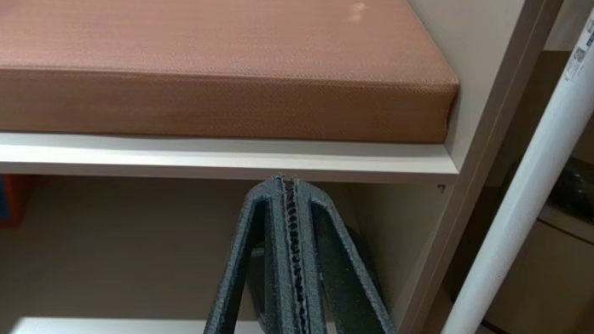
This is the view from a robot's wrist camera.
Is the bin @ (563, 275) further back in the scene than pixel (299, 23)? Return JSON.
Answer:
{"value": true}
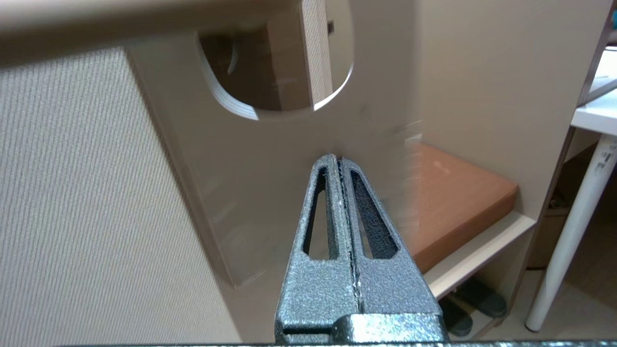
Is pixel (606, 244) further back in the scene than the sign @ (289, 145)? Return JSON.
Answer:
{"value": true}
